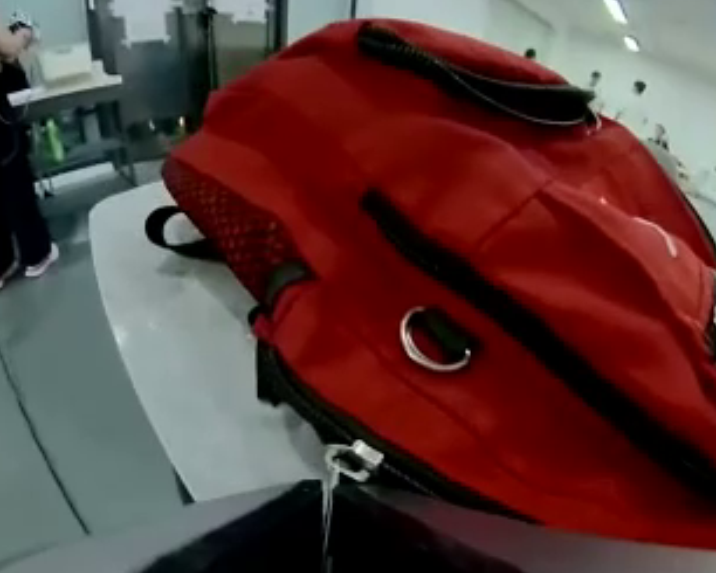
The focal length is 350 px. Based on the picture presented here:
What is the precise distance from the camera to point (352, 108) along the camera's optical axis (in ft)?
0.472

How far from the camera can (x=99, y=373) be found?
3.269ft

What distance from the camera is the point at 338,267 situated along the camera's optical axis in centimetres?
14.7

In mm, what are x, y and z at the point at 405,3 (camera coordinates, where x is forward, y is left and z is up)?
(3301, -569, 3046)

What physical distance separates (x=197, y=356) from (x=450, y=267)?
0.384ft

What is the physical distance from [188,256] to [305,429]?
13.4cm

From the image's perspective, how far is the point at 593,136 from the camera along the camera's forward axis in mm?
220

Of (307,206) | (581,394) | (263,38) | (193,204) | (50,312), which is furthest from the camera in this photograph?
(263,38)

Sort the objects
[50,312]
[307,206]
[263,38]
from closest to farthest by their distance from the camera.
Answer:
[307,206] < [50,312] < [263,38]

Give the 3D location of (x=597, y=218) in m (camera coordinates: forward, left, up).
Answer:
(0.129, -0.096, 0.028)

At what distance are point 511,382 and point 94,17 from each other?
10.253 feet

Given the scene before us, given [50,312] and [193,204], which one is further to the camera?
[50,312]

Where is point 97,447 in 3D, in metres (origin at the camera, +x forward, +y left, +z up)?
(0.805, 0.752, -0.464)

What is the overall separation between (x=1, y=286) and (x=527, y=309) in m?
1.962

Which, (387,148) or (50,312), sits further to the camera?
(50,312)

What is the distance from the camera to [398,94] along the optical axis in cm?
14.0

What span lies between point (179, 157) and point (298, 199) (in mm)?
107

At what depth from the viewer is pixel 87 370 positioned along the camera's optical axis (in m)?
0.993

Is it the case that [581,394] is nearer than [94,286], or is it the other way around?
[581,394]

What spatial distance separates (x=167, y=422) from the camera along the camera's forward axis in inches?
4.87

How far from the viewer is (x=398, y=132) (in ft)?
0.459

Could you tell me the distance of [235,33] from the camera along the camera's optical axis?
2.588m

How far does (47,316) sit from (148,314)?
4.878ft
